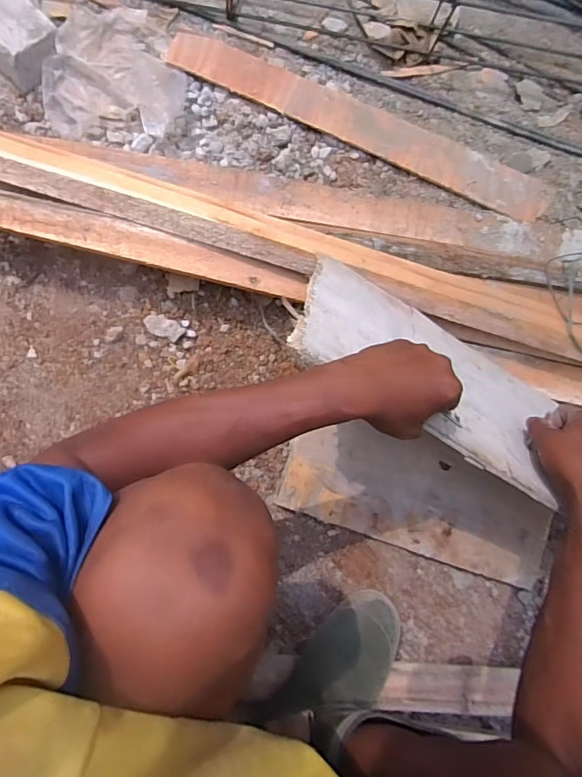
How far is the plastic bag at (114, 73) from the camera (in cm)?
75.9
